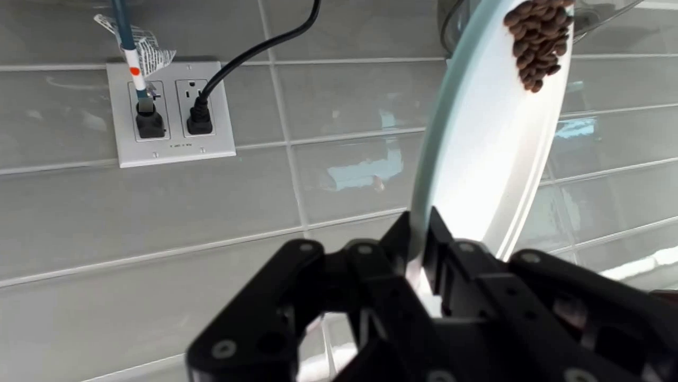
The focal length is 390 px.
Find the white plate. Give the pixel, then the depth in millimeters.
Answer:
(493, 132), 209 millimeters

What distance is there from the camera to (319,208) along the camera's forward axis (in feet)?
1.544

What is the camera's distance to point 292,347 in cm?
8.7

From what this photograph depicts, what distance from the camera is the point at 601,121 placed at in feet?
2.208

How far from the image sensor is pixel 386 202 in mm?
504

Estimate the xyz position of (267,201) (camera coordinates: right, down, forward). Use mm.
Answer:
(-86, 11, 449)

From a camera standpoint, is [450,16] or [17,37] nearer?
[450,16]

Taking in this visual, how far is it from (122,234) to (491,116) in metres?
0.364

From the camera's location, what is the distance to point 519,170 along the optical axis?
24.0cm

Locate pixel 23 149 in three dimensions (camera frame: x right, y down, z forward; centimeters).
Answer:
(-30.9, -4.2, 37.7)

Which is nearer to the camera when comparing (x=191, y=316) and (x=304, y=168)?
(x=191, y=316)

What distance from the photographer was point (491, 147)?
0.214m

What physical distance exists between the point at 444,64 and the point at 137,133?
422mm

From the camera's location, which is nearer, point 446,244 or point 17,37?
point 446,244

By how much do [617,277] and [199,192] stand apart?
2.144 feet

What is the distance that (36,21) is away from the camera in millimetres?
399

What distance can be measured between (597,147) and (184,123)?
648 millimetres

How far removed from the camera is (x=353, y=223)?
483 millimetres
